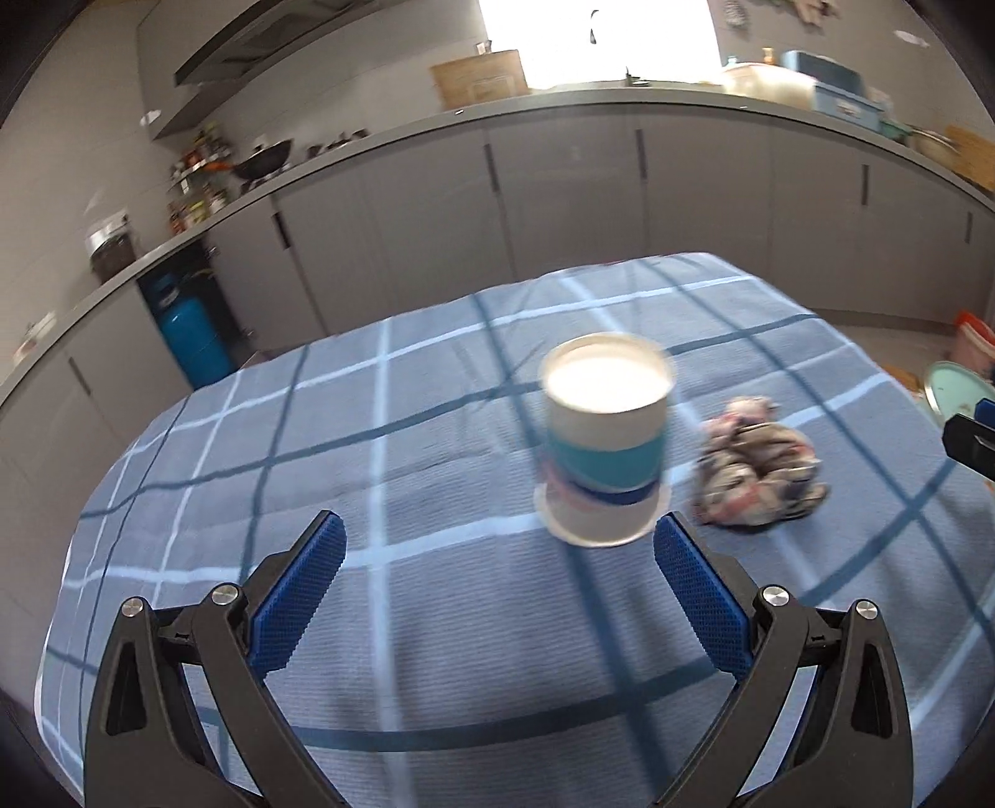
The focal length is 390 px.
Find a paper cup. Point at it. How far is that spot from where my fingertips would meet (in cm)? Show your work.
Where the fingertips would meet: at (497, 508), depth ≈ 13.1 cm
Paper cup: at (606, 385), depth ≈ 14.1 cm
Forward = object depth - fingertip depth = 14.1 - 13.1 = 1.0 cm
Right of the fingertips ≈ 4.1 cm
Down from the fingertips ≈ -4.3 cm
Straight-line distance = sqrt(forward^2 + right^2 + down^2) = sqrt(1.0^2 + 4.1^2 + (-4.3)^2) = 6.0 cm
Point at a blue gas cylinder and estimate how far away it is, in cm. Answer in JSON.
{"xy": [191, 337], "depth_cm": 122.9}
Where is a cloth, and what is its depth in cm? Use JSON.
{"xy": [758, 467], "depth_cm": 16.4}
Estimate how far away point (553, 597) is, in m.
0.16
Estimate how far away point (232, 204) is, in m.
1.07
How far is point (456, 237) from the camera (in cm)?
111.1
